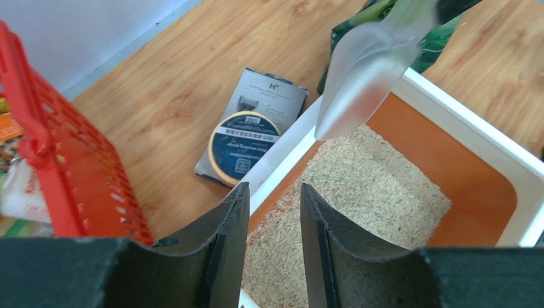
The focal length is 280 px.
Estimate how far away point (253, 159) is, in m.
0.377
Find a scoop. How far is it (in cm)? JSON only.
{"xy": [376, 51], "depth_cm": 18.1}
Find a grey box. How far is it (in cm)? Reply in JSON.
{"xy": [267, 94], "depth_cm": 45.1}
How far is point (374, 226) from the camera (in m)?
0.408
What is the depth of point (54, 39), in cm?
42.5
